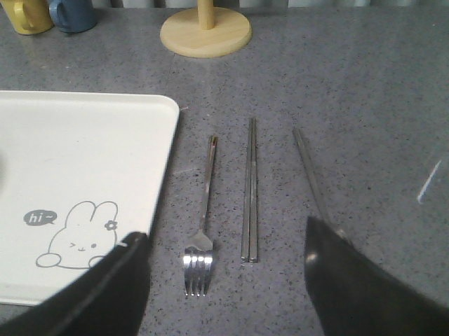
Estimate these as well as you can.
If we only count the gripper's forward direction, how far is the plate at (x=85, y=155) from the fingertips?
Approximately 265 millimeters
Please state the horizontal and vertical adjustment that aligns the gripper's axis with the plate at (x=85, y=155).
Left: 158 millimeters; down: 61 millimeters
